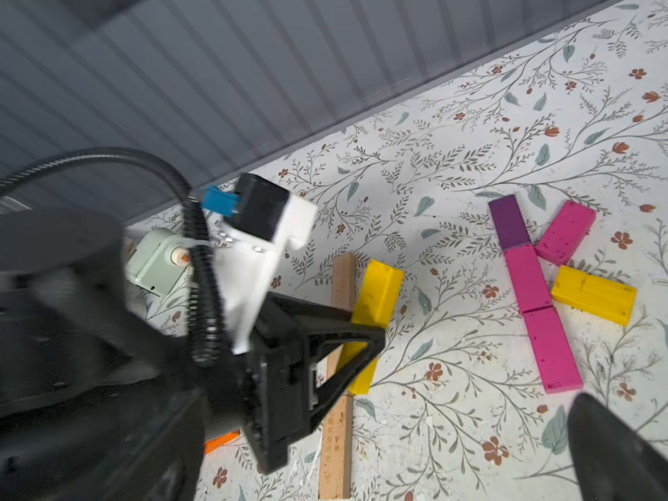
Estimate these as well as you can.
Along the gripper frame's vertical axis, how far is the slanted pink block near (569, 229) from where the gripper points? 9.0 cm down
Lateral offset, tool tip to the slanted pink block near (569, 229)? 17.4 cm to the right
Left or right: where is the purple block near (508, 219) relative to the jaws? Right
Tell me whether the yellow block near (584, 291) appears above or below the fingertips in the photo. Above
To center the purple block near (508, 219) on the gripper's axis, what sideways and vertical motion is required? 12.4 cm to the right, 9.8 cm down
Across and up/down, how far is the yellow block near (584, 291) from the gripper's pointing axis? 17.0 cm to the right, 11.8 cm down
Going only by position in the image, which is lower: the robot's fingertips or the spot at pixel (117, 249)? The robot's fingertips
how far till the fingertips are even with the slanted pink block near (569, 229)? 24.8 cm
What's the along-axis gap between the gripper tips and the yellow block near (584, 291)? 19.4 cm
